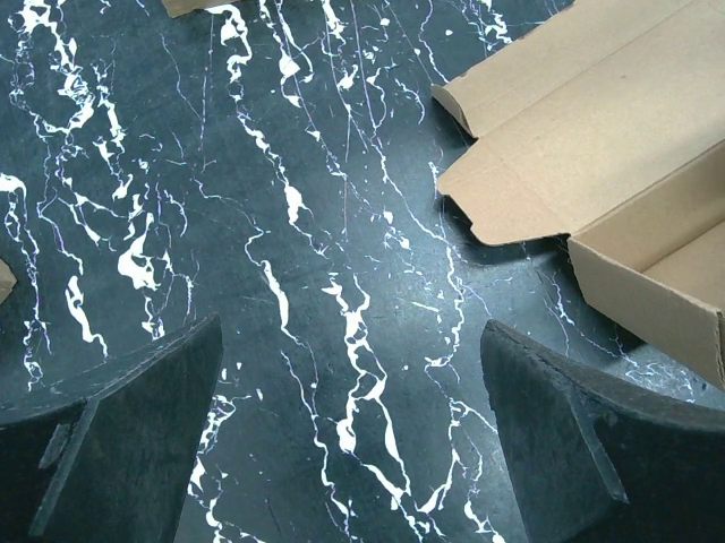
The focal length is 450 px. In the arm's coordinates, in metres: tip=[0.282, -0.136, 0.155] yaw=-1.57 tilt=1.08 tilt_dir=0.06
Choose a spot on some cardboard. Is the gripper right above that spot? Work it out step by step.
Cardboard: pixel (595, 118)
Going straight down, the gripper lands at: (378, 348)
Error right in the picture ≈ 0.139 m
Error up in the picture ≈ 0.142 m
Picture right, in the arm's axes = (cos(yaw), sin(yaw)) = (cos(-1.57), sin(-1.57)) = (0.001, -1.000)
Picture up, in the arm's axes = (-sin(yaw), cos(yaw)) = (1.000, 0.001)
Move = error right × picture right + error up × picture up = 0.139 × (0.001, -1.000) + 0.142 × (1.000, 0.001) = (0.142, -0.139) m
Target = tip + move = (0.282, -0.136) + (0.142, -0.139) = (0.424, -0.275) m
Distance to move = √(0.142² + (-0.139)²) = 0.199 m
Lined up (within 0.02 m)? 0.199 ≥ 0.02, so no
